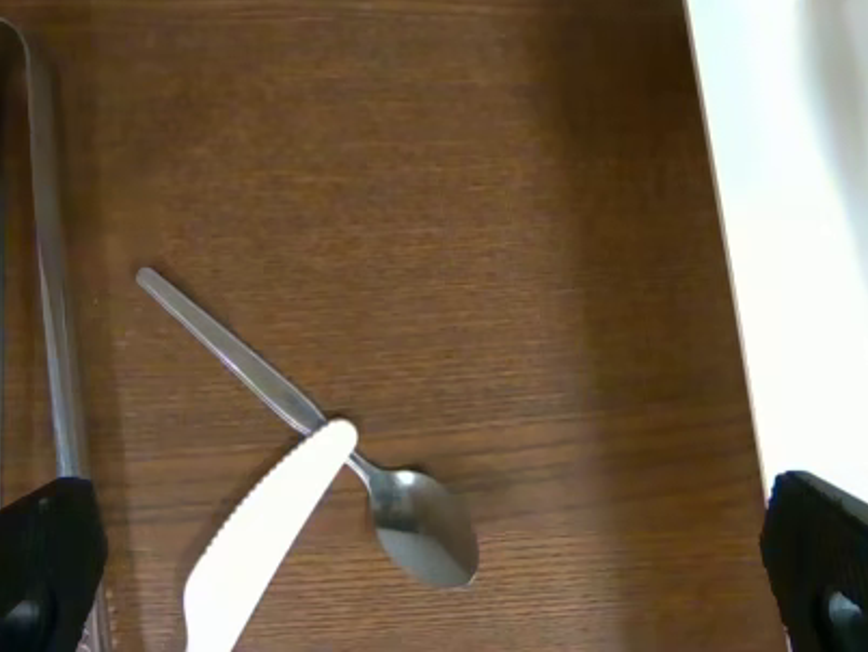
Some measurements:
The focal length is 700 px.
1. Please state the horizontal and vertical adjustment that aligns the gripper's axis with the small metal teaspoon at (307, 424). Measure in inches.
2 in to the left; 3 in down
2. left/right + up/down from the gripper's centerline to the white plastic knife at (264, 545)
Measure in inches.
2 in to the left; 4 in down
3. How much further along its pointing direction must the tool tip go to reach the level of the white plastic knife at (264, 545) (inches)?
3 in
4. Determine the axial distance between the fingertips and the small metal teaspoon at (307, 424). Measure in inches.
4 in
